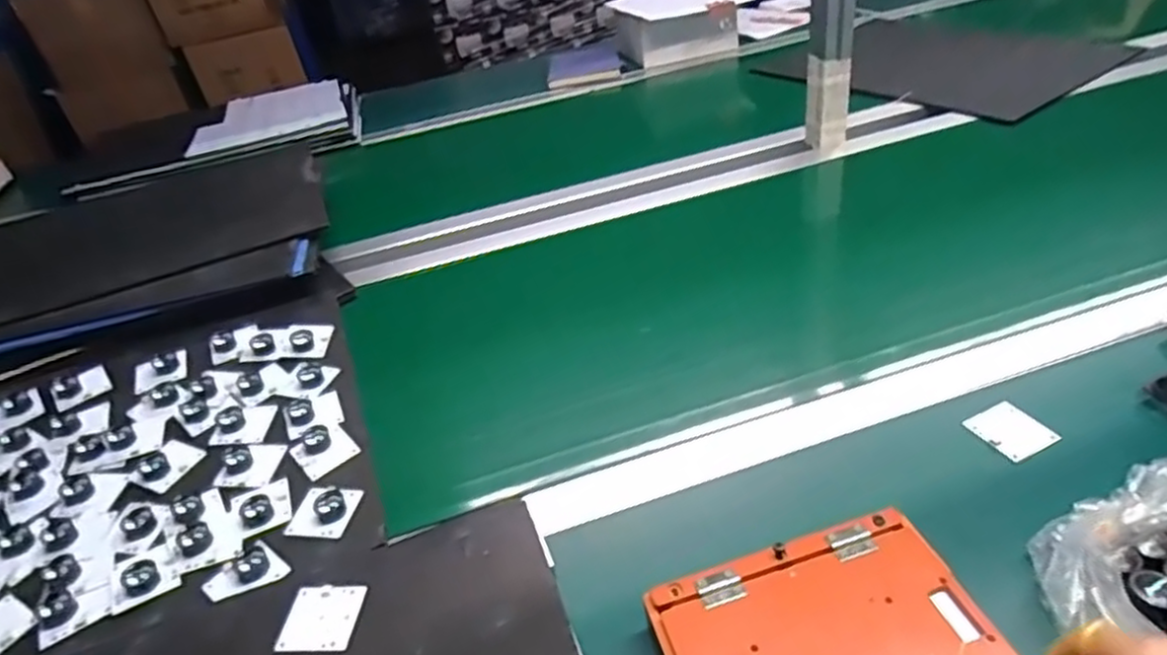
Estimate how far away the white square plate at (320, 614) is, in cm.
45.9
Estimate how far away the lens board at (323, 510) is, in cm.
54.1
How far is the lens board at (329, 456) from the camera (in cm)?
60.0
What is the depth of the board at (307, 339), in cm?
71.5
